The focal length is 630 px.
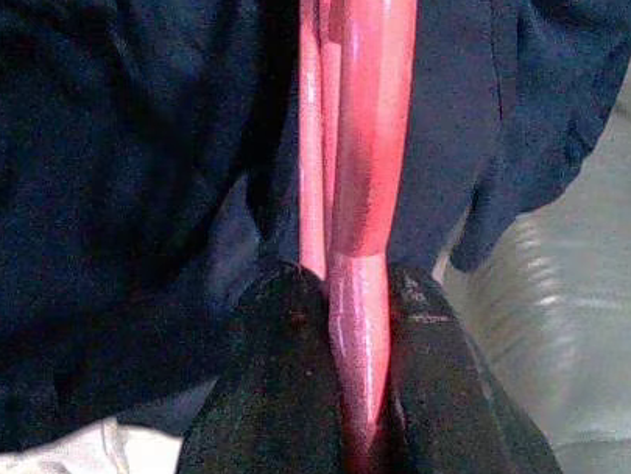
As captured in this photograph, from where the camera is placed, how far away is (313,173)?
0.341 feet

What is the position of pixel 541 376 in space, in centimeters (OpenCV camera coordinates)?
(21.7, 13.5, 60.9)

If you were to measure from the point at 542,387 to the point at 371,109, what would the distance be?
1.959ft

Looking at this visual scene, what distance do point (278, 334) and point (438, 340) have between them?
1.8cm

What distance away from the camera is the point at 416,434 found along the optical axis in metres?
0.06

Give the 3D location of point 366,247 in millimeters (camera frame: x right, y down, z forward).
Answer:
(6, 1, 71)

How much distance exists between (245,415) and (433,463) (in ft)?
0.06

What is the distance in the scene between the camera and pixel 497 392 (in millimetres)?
68

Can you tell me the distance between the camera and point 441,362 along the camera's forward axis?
0.07 m

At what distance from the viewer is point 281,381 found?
6.5 centimetres

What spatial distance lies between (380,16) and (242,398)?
4.1cm

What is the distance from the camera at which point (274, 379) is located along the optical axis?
0.07m

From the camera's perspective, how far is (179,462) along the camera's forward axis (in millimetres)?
63

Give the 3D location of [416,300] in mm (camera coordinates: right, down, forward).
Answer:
(13, 8, 79)

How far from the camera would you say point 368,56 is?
2.51 inches

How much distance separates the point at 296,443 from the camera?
0.197ft
